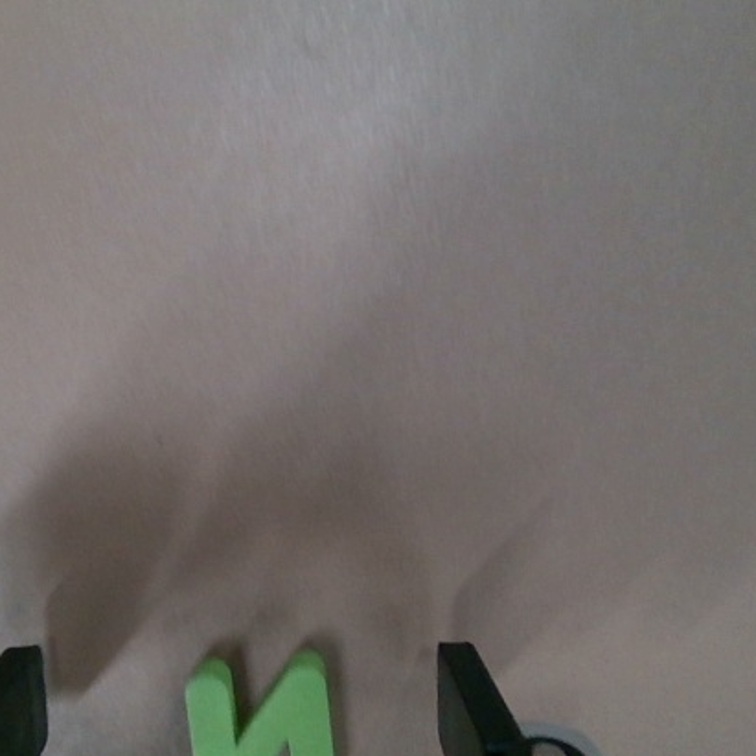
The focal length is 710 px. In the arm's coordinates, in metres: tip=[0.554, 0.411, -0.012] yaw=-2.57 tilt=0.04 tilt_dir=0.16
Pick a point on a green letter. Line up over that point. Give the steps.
Green letter: at (293, 720)
Going straight down, the gripper lands at: (240, 661)
Gap right in the image ≈ 0.013 m
Gap up in the image ≈ -0.006 m
Image right, in the arm's axes = (cos(yaw), sin(yaw)) = (cos(-2.57), sin(-2.57)) = (-0.841, -0.541)
Image up, in the arm's axes = (-sin(yaw), cos(yaw)) = (0.541, -0.841)
Move = gap right * image right + gap up * image up = 0.013 * (-0.841, -0.541) + (-0.006) * (0.541, -0.841) = (-0.014, -0.002) m
New position = tip + move = (0.554, 0.411) + (-0.014, -0.002) = (0.540, 0.409) m
Length of the move = sqrt((-0.014)^2 + (-0.002)^2) = 0.014 m
Lined up before the move (within 0.02 m)? 0.014 < 0.02, so yes
